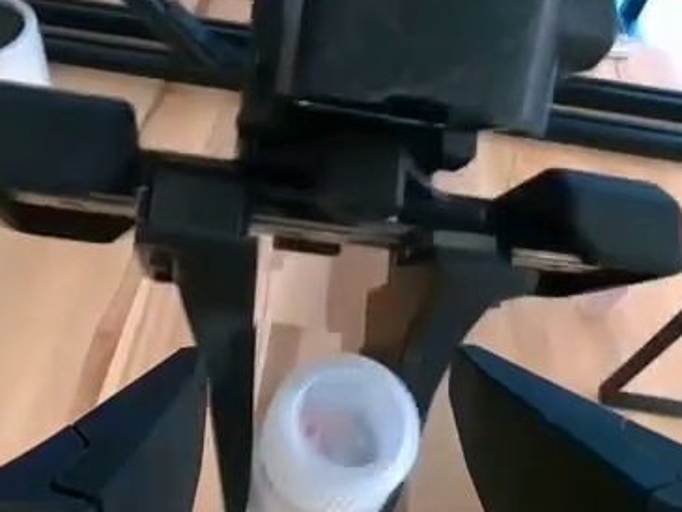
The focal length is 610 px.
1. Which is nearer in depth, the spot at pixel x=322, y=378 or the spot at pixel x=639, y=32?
spot at pixel x=322, y=378
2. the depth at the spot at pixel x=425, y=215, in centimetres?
15.7
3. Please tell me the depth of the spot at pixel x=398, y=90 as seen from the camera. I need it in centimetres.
11.1
